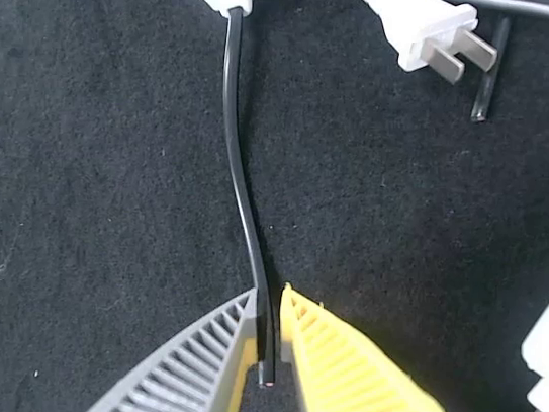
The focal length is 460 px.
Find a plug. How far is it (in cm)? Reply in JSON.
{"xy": [429, 29], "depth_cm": 10.4}
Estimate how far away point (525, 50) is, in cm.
10.7
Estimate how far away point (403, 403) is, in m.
0.084
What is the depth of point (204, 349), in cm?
9.8
